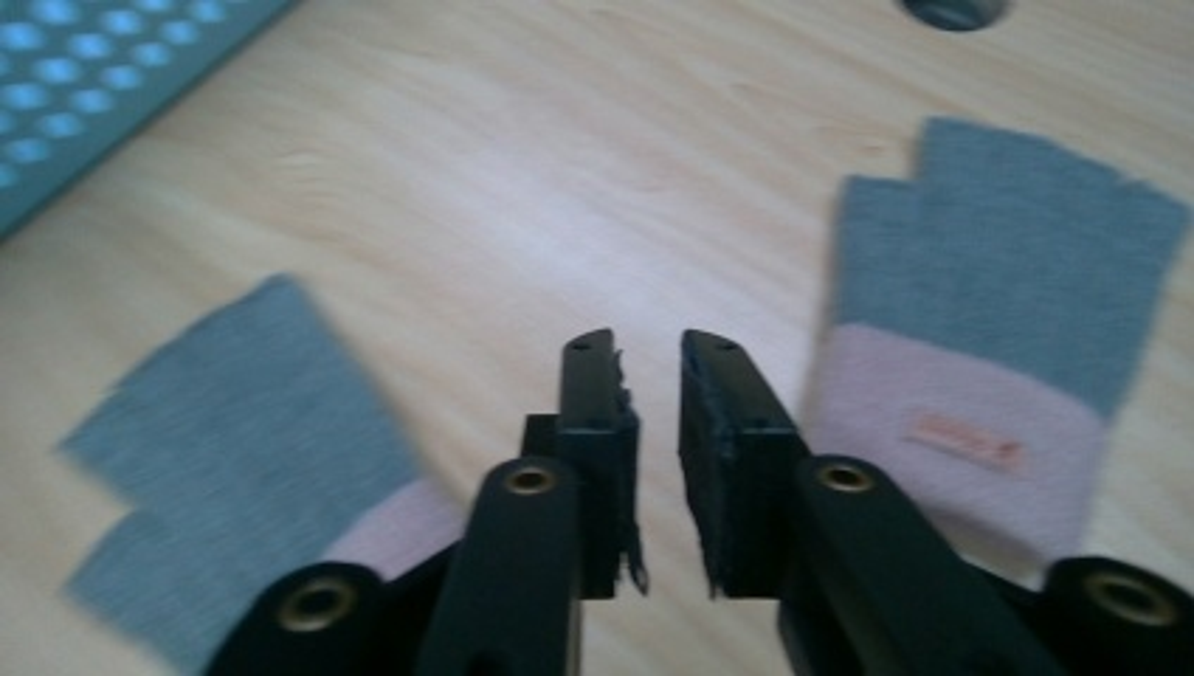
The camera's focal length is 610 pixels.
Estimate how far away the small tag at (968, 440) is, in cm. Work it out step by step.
Physical span ≈ 3.3 cm
Edge pixels: (915, 423), (1019, 457)
Apparent span = √((1019 − 915)² + (457 − 423)²) = 109 px
Depth = focal length × physical span ÷ apparent span = 610 × 3.3 ÷ 109 = 18.5 cm
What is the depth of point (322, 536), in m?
0.195
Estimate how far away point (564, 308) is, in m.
0.223
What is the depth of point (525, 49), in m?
0.273
